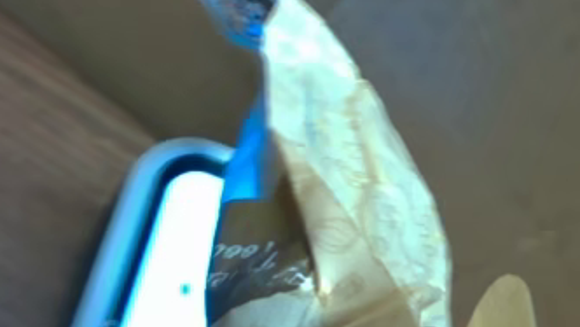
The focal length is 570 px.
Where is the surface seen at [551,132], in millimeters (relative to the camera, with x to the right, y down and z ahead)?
(109, -13, 224)

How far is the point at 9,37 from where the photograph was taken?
301 mm

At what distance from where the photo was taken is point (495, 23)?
20.9 centimetres

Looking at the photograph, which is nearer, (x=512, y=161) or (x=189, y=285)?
(x=189, y=285)

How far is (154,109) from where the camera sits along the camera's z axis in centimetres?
31.8

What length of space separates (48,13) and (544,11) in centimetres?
25.1

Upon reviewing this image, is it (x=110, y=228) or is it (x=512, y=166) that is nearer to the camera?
(x=110, y=228)

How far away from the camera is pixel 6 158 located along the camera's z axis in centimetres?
26.9

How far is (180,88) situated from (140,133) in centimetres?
3.3

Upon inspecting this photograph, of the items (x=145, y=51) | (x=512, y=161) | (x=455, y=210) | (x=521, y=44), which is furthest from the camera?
(x=145, y=51)

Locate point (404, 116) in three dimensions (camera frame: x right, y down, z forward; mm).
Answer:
(52, -21, 252)

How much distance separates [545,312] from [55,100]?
0.895 ft

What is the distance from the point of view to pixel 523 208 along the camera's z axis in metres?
0.253

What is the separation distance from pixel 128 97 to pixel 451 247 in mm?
190

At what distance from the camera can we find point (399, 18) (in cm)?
22.6

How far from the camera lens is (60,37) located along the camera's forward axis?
315mm

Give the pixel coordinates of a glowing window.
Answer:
[161,285]

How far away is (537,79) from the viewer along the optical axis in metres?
0.214
